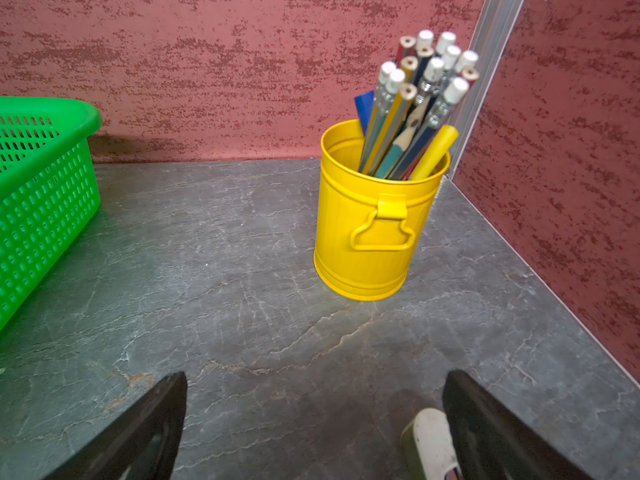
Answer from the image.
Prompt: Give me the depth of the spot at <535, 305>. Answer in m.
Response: 0.25

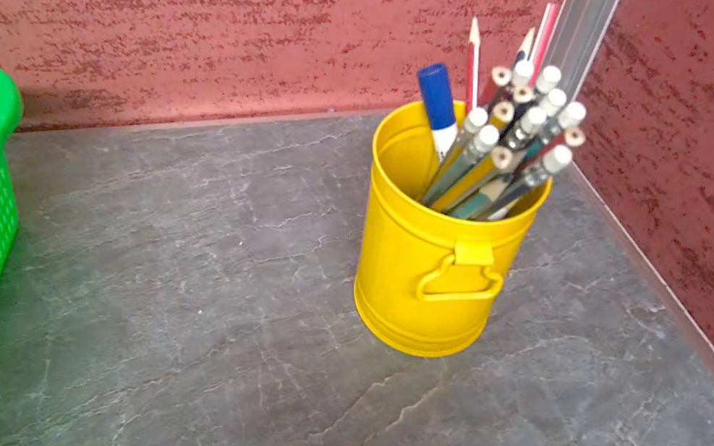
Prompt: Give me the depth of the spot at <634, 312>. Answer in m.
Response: 0.35

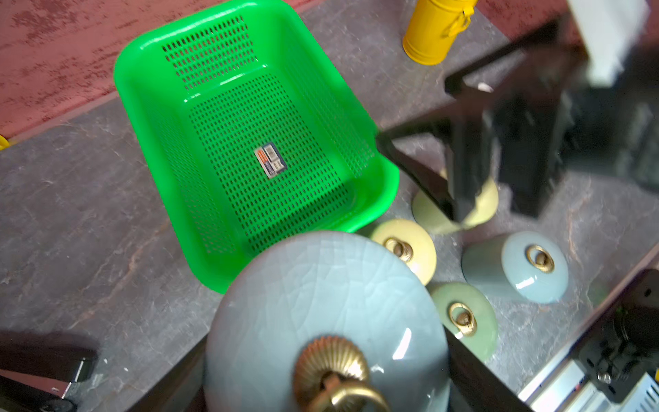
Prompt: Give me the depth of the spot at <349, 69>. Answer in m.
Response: 0.45

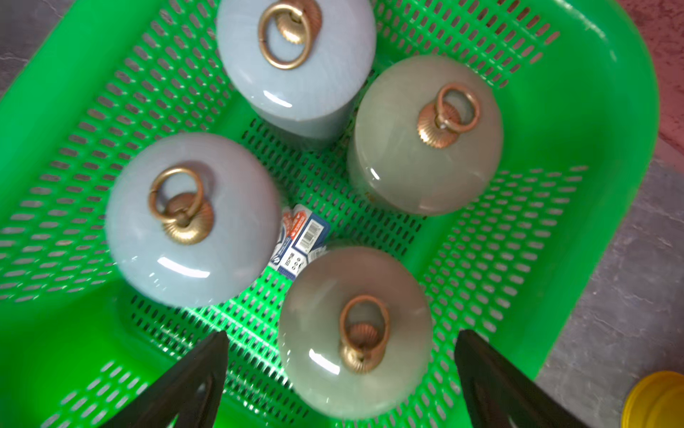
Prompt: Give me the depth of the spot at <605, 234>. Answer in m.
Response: 0.12

